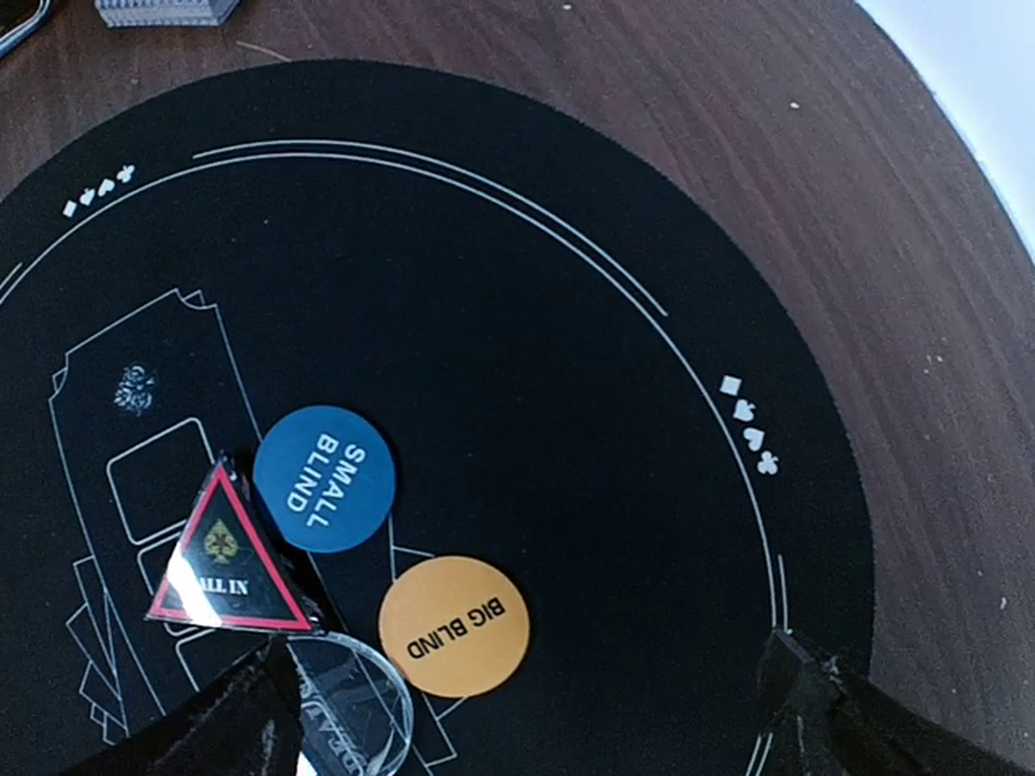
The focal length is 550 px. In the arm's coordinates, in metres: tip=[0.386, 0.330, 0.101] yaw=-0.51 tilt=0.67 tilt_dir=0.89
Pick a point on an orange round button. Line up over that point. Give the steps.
Orange round button: at (455, 615)
Going straight down, the gripper lands at: (503, 613)
Offset right in the image: about -0.016 m
Offset up in the image: about 0.000 m
Image right, in the arm's axes = (cos(yaw), sin(yaw)) = (cos(-0.51), sin(-0.51)) = (0.873, -0.488)
Image up, in the arm's axes = (-sin(yaw), cos(yaw)) = (0.488, 0.873)
Move = offset right * image right + offset up * image up = -0.016 * (0.873, -0.488) + 0.000 * (0.488, 0.873) = (-0.014, 0.008) m
New position = tip + move = (0.386, 0.330) + (-0.014, 0.008) = (0.372, 0.338) m
Length of the move = sqrt((-0.014)^2 + 0.008^2) = 0.016 m
Already lined up (within 0.02 m)? 0.016 < 0.02, so yes
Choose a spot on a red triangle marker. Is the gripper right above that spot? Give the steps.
Red triangle marker: at (223, 581)
Going straight down, the gripper lands at: (503, 613)
Offset right in the image: about -0.092 m
Offset up in the image: about 0.008 m
Image right, in the arm's axes = (cos(yaw), sin(yaw)) = (cos(-0.51), sin(-0.51)) = (0.873, -0.488)
Image up, in the arm's axes = (-sin(yaw), cos(yaw)) = (0.488, 0.873)
Move = offset right * image right + offset up * image up = -0.092 * (0.873, -0.488) + 0.008 * (0.488, 0.873) = (-0.076, 0.052) m
New position = tip + move = (0.386, 0.330) + (-0.076, 0.052) = (0.310, 0.382) m
Length of the move = sqrt((-0.076)^2 + 0.052^2) = 0.092 m
Lined up (within 0.02 m)? 0.092 >= 0.02, so no
